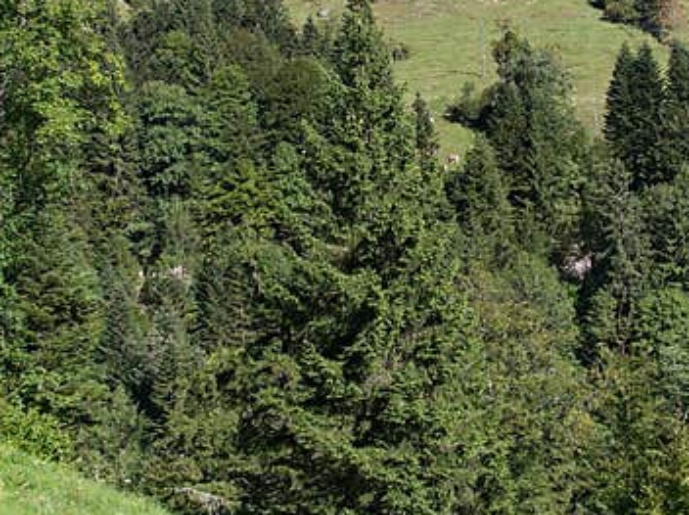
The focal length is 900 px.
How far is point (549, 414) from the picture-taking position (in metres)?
45.0

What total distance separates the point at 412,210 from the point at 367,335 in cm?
410

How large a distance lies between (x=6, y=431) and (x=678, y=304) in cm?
5600

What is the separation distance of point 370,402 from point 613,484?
50.4ft

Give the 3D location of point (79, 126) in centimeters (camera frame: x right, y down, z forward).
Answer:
(-803, -403, 2829)

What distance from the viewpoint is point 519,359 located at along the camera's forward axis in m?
46.7

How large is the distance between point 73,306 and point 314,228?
1267 cm

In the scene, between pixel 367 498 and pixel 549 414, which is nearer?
pixel 367 498

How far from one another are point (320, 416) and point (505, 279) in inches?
1744

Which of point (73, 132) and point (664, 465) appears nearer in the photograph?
point (73, 132)

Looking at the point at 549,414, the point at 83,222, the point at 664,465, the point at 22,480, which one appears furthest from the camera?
the point at 83,222

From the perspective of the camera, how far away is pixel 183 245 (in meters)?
80.1

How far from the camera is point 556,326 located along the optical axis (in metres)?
67.7

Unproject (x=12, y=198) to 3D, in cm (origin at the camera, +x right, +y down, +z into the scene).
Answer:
(-1014, -184, 2881)

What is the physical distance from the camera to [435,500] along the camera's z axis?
27149mm

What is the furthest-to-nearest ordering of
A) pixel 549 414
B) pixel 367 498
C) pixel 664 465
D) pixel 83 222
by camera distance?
1. pixel 83 222
2. pixel 549 414
3. pixel 664 465
4. pixel 367 498

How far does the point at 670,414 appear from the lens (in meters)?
39.5

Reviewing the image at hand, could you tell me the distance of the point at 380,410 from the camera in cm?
2738

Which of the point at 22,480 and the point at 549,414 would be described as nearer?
the point at 22,480

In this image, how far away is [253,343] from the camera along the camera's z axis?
30933mm

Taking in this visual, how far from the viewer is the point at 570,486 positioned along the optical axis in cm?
4482

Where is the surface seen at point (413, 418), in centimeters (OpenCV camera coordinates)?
(211, 471, 2667)

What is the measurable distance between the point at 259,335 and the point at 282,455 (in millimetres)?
4336
